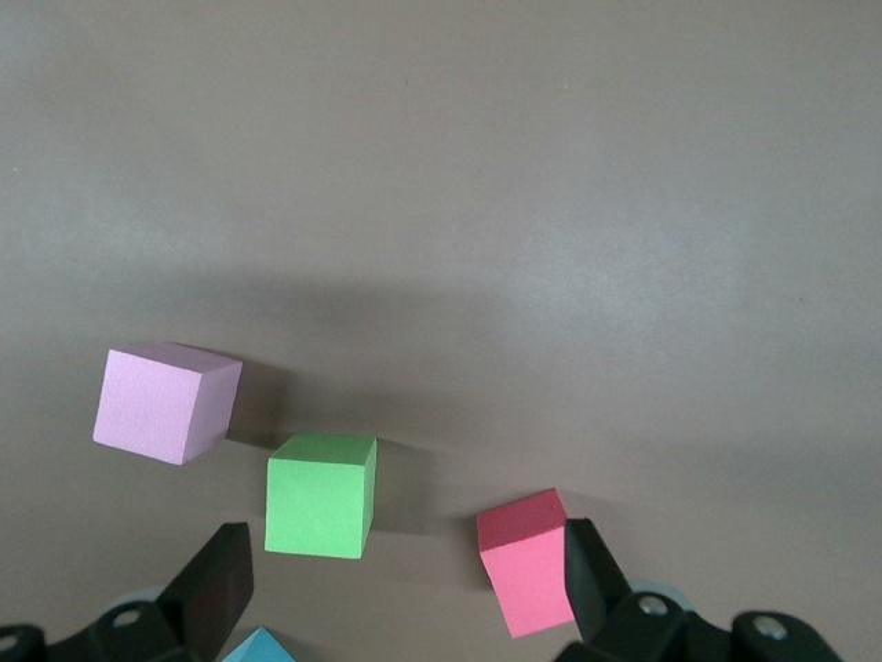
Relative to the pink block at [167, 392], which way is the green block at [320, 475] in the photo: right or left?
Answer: Right.
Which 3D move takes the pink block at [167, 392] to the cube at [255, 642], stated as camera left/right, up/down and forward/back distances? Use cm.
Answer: 3.1 centimetres right, 18.9 centimetres down, 6.2 centimetres forward.
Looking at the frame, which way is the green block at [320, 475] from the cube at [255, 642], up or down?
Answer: Up.
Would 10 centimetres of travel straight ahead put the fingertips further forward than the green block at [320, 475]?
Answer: No.
